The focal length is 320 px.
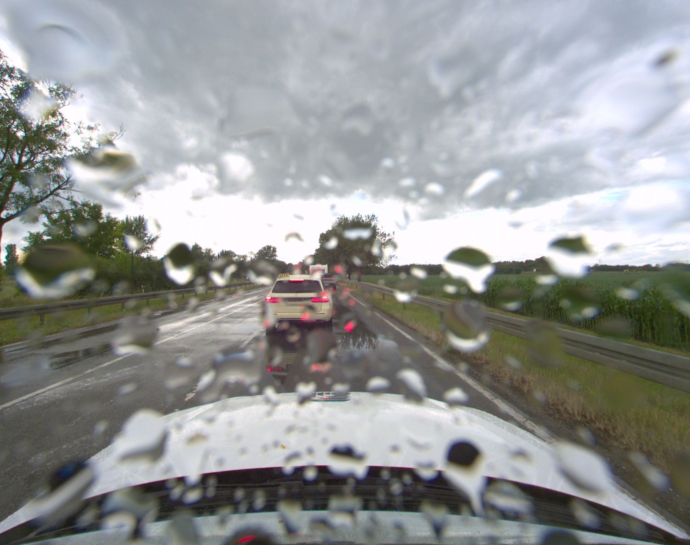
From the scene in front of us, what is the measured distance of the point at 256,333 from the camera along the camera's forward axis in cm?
791

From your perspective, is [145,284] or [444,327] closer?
[444,327]

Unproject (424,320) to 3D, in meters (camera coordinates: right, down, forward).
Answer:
(2.18, 1.33, 9.26)

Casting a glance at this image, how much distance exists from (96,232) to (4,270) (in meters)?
19.6

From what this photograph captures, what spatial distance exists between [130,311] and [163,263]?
3444 cm

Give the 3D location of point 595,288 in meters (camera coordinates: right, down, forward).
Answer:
(10.50, 0.69, 14.49)

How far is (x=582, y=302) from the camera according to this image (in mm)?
14259

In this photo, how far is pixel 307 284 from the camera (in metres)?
8.01

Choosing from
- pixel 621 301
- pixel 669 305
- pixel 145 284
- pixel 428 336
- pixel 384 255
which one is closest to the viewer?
pixel 428 336

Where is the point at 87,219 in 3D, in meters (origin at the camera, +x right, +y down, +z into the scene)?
(-24.86, -5.02, 29.00)

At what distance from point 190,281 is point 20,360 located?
135ft

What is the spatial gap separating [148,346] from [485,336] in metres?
7.46

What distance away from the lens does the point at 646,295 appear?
1165 centimetres

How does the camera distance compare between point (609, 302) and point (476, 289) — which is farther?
point (476, 289)

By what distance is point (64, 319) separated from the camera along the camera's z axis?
1079cm

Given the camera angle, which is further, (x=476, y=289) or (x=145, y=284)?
(x=145, y=284)

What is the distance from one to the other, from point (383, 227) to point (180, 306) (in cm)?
3919

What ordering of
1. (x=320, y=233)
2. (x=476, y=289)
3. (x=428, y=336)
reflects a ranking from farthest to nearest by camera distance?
(x=320, y=233), (x=476, y=289), (x=428, y=336)

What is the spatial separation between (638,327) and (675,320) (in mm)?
1400

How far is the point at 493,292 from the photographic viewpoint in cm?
2102

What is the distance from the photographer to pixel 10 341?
7.20 metres

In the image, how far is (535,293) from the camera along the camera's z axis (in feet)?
55.8

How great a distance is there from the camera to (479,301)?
2350 cm
